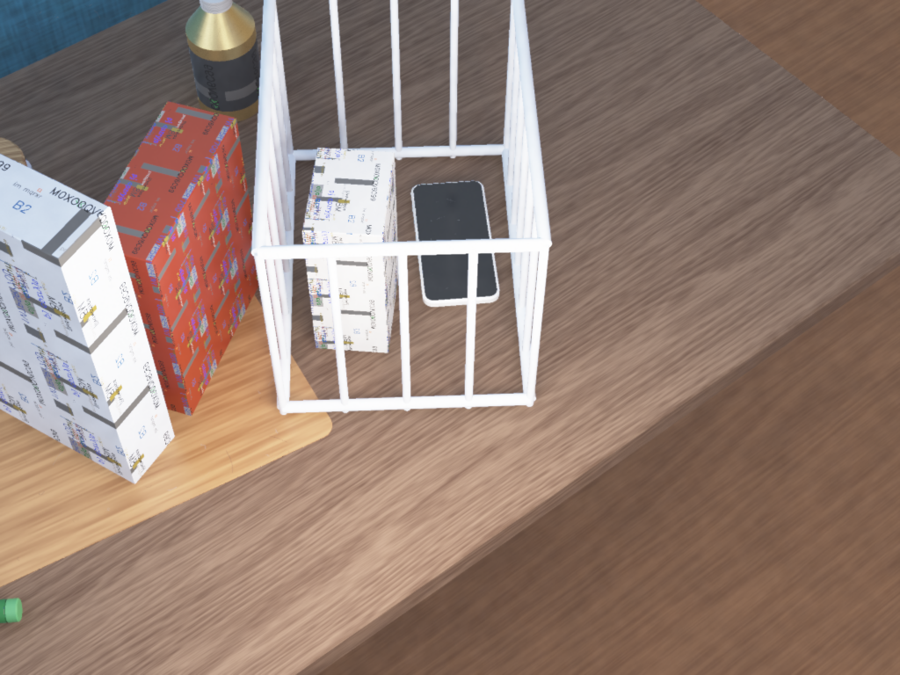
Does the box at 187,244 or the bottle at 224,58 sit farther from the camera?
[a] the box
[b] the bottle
[b] the bottle
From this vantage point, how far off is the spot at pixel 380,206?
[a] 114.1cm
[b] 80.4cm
[a] 114.1cm
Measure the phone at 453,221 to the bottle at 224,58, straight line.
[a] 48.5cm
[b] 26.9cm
[b] 26.9cm
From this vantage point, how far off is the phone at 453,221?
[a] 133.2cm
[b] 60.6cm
[a] 133.2cm
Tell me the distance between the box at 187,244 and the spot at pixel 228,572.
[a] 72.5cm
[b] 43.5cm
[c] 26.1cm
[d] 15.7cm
[c] 26.1cm
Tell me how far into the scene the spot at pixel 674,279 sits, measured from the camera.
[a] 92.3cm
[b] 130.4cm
[b] 130.4cm
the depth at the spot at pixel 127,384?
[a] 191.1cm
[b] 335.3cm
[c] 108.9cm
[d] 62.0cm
[c] 108.9cm
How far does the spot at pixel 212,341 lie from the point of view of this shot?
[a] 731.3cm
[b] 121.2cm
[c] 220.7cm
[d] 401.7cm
[b] 121.2cm
